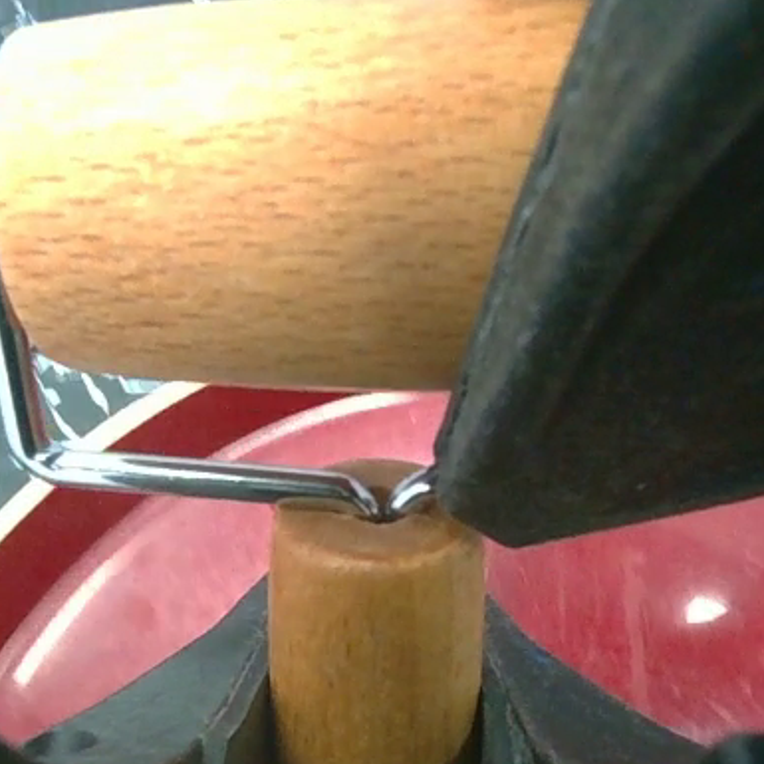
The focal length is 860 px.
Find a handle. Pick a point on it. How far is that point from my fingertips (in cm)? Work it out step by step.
Where the fingertips would meet: pixel (373, 583), depth ≈ 14.9 cm
Handle: pixel (376, 586), depth ≈ 8.0 cm
Forward = object depth - fingertip depth = 8.0 - 14.9 = -6.9 cm
Right of the fingertips ≈ 0.1 cm
Down from the fingertips ≈ -0.8 cm
Straight-line distance = √(forward² + right² + down²) = √((-6.9)² + 0.1² + (-0.8)²) = 6.9 cm
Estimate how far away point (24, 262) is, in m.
0.062
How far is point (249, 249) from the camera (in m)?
0.060
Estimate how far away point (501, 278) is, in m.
0.055
